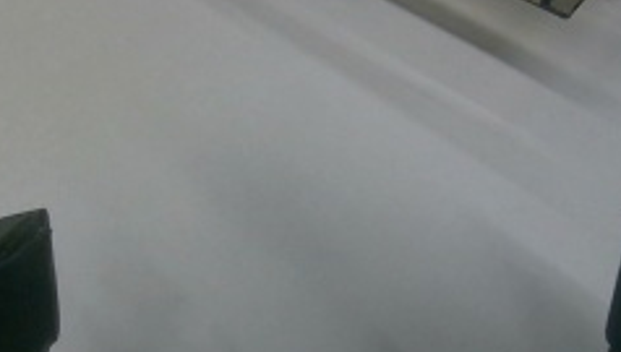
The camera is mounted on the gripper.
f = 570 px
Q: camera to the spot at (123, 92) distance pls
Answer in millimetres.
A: Estimated at 171 mm.
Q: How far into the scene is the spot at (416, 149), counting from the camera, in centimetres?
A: 16.4 cm or so.
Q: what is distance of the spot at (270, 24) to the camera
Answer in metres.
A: I'd say 0.191 m.
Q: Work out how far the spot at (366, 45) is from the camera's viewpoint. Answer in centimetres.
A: Its depth is about 18.7 cm.
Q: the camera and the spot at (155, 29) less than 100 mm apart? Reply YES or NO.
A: NO
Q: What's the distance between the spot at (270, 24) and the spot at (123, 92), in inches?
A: My estimate is 2.1 in.
